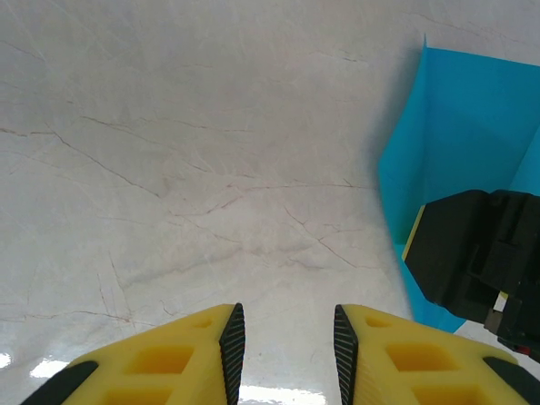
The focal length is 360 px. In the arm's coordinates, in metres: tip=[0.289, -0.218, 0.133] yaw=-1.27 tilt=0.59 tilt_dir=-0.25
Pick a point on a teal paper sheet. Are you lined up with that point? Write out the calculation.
Teal paper sheet: pixel (474, 130)
Where the gripper would land: (219, 259)
Offset right in the image ≈ 0.180 m
Offset up in the image ≈ 0.082 m
Image right, in the arm's axes = (cos(yaw), sin(yaw)) = (cos(-1.27), sin(-1.27)) = (0.296, -0.955)
Image up, in the arm's axes = (-sin(yaw), cos(yaw)) = (0.955, 0.296)
Move = offset right × image right + offset up × image up = 0.180 × (0.296, -0.955) + 0.082 × (0.955, 0.296) = (0.132, -0.148) m
Goal = tip + move = (0.289, -0.218) + (0.132, -0.148) = (0.421, -0.366) m
Distance to move = √(0.132² + (-0.148)²) = 0.198 m
Lined up (within 0.02 m)? 0.198 ≥ 0.02, so no
